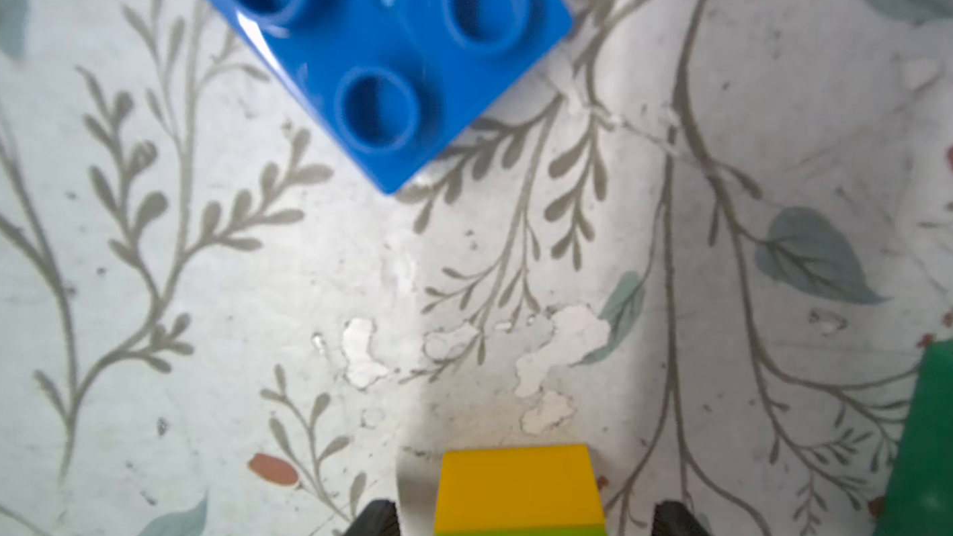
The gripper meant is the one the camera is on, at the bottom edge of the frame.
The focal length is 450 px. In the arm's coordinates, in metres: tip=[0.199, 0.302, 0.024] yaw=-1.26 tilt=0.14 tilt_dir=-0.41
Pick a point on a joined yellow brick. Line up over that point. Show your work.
Joined yellow brick: pixel (519, 484)
Going straight down, the gripper lands at: (522, 487)
Gap right in the image ~ -0.001 m
Gap up in the image ~ 0.012 m
Image right, in the arm's axes = (cos(yaw), sin(yaw)) = (cos(-1.26), sin(-1.26)) = (0.306, -0.952)
Image up, in the arm's axes = (-sin(yaw), cos(yaw)) = (0.952, 0.306)
Move = gap right * image right + gap up * image up = -0.001 * (0.306, -0.952) + 0.012 * (0.952, 0.306) = (0.011, 0.005) m
Target = tip + move = (0.199, 0.302) + (0.011, 0.005) = (0.210, 0.307) m
Length of the move = sqrt(0.011**2 + 0.005**2) = 0.012 m
Already lined up (within 0.02 m)? 0.012 < 0.02, so yes
